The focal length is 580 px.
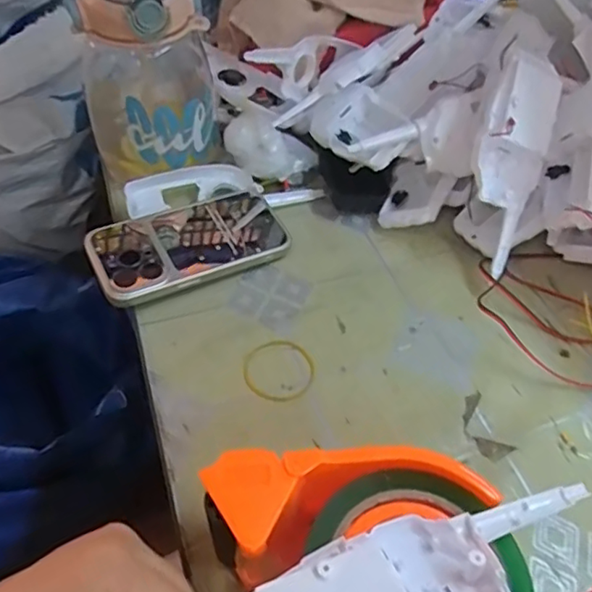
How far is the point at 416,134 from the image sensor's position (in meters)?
0.46

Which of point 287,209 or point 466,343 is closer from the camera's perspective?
point 466,343

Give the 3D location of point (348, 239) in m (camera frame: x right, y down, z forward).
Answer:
(0.044, -0.048, 0.488)

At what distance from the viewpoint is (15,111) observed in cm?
63.5

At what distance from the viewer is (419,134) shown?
18.14 inches

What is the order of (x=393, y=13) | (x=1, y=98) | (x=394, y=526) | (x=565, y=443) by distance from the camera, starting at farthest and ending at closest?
(x=1, y=98)
(x=393, y=13)
(x=565, y=443)
(x=394, y=526)

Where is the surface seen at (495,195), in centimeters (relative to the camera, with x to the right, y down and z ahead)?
(15.0, -7.6, 43.3)

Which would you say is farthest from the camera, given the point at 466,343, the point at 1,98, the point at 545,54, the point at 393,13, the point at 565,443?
the point at 1,98

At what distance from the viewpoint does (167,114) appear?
1.528ft

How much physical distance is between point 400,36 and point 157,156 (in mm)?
243

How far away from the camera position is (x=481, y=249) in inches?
18.40

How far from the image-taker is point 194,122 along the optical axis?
1.594 ft

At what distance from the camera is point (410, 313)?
433mm

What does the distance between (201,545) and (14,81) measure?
1.760 feet

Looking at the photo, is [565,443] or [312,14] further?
[312,14]

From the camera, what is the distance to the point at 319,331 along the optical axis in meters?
0.42

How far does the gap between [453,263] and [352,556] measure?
0.28m

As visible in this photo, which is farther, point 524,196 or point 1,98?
point 1,98

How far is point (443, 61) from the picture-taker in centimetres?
52.6

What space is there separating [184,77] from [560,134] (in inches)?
15.27

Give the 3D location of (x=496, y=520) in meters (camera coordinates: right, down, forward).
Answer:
(0.091, 0.102, 0.264)

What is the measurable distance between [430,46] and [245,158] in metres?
0.20

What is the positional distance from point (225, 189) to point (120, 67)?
242 millimetres
